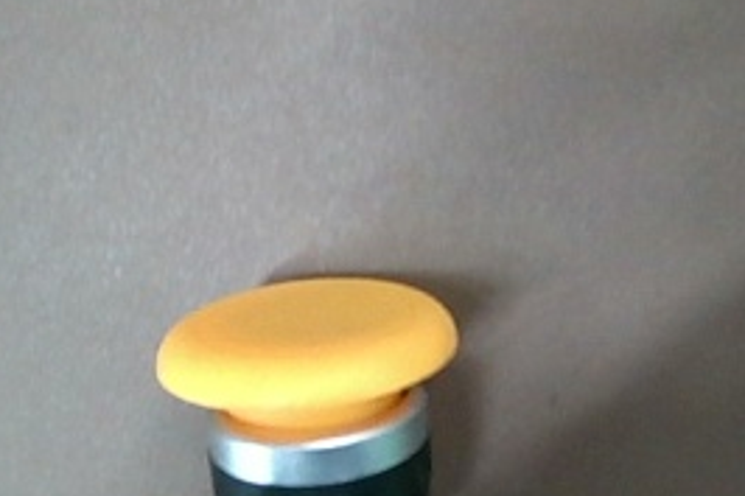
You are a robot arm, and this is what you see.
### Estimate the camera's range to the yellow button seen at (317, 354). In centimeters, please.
13.3

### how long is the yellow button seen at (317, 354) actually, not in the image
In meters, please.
0.037

